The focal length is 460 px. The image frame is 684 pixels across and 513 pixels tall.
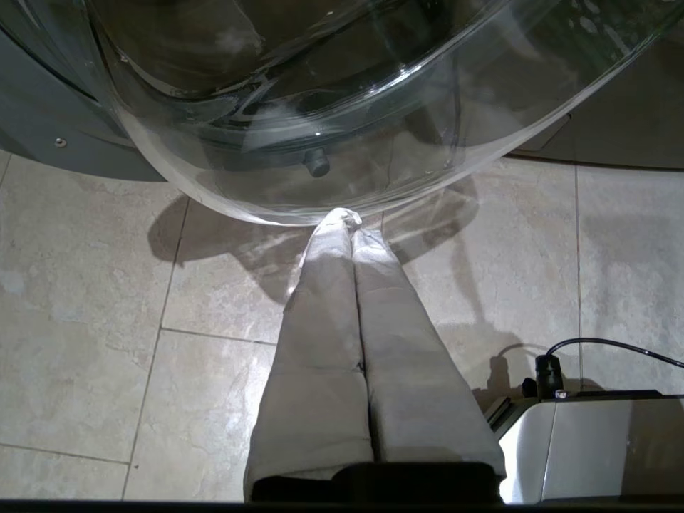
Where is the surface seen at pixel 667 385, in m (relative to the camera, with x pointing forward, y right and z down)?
(0.766, 0.514, 0.205)

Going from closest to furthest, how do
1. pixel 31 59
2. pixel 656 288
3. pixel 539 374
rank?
pixel 31 59 → pixel 539 374 → pixel 656 288

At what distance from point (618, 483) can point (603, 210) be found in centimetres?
51.9

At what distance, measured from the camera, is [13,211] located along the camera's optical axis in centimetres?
76.6

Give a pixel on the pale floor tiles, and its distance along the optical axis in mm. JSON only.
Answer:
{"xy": [28, 321], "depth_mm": 717}

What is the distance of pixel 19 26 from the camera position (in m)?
0.213

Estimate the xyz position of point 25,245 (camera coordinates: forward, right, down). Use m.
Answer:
(0.751, -0.550, -0.019)

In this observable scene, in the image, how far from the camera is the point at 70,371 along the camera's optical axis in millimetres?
701

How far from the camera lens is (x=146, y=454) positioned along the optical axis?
678 millimetres

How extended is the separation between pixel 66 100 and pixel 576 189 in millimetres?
832

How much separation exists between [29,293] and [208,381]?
0.341 meters

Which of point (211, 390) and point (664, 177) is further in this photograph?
point (664, 177)

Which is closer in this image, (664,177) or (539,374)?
(539,374)

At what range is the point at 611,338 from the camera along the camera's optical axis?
30.79 inches

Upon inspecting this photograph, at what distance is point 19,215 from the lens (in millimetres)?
765

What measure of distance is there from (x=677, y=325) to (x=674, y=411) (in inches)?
14.43

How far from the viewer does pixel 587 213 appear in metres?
0.847

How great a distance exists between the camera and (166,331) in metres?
0.732
